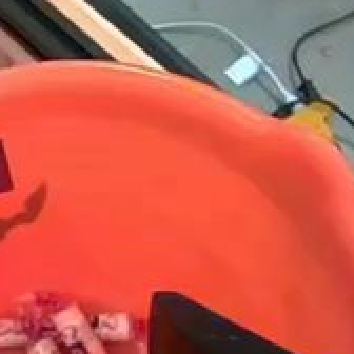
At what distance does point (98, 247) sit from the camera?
268 mm

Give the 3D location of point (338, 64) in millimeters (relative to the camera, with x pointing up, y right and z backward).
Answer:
(204, 281, -1380)

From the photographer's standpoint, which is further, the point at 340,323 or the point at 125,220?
the point at 125,220

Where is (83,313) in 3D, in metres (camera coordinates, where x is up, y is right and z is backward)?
(-0.057, -0.039, -0.286)

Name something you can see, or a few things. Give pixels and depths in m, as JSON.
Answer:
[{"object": "orange bucket", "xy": [177, 262], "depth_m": 0.251}]

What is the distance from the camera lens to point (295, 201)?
0.20 metres

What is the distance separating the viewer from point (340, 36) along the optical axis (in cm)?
140.3

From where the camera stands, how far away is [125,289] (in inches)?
11.08

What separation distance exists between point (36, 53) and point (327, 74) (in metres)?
1.08

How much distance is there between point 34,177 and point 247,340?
152mm

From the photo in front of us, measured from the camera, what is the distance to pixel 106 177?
23.2 cm

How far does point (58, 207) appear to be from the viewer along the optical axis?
250mm

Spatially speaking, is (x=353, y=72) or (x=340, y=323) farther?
(x=353, y=72)

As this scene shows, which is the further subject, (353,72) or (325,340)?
(353,72)

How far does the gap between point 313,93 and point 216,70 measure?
0.574 feet

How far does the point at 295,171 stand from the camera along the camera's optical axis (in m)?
0.20

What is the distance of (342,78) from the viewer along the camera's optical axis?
136.9 centimetres

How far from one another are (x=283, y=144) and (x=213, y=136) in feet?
0.07
